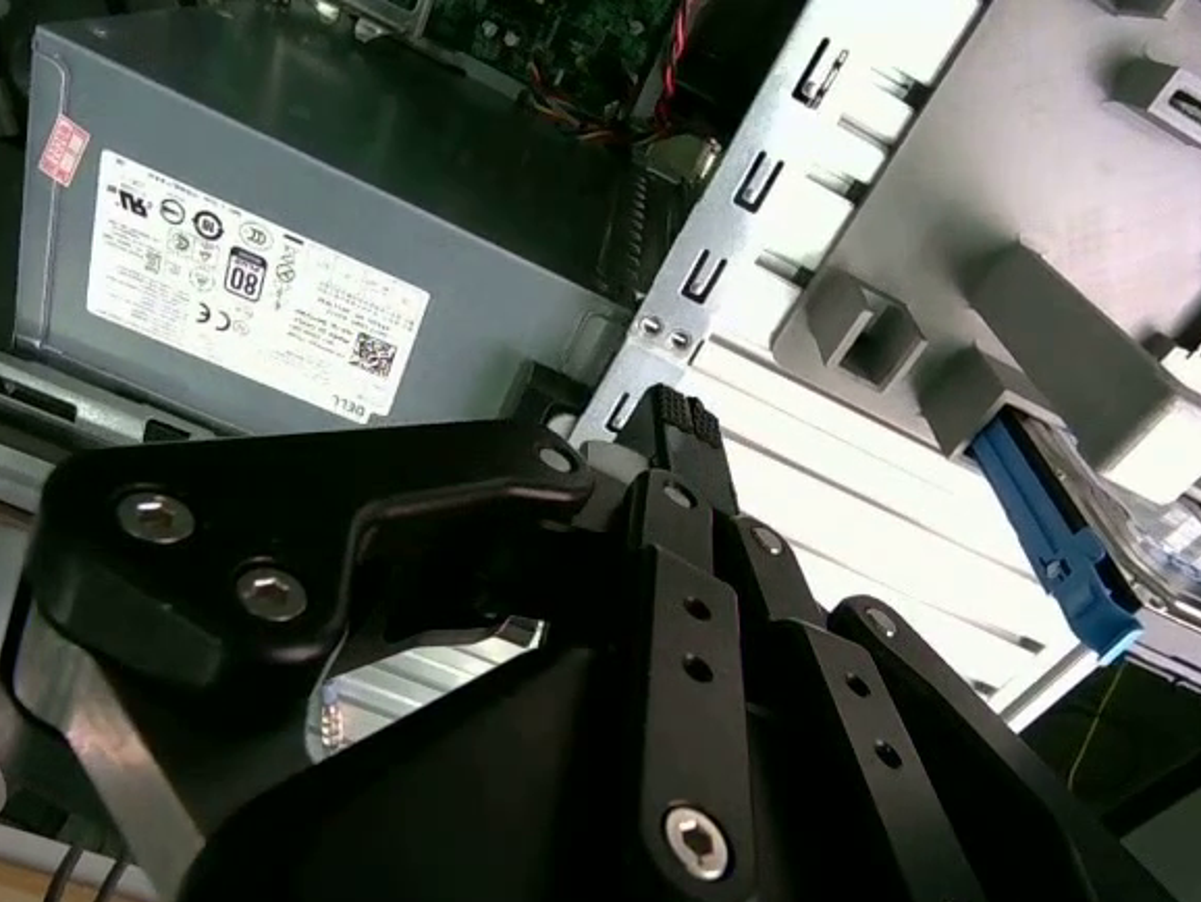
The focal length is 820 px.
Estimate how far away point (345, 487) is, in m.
0.089
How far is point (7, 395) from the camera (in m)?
0.207
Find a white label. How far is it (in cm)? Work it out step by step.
Pixel: (198, 275)
Endpoints: (94, 229), (405, 364)
Span in pixels = √((405 - 94)² + (364 - 229)²) = 339 px
True span ≈ 7.7 cm
Distance = focal length × true span / span in pixels = 820 × 7.7 / 339 = 18.6 cm
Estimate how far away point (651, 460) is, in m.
0.143
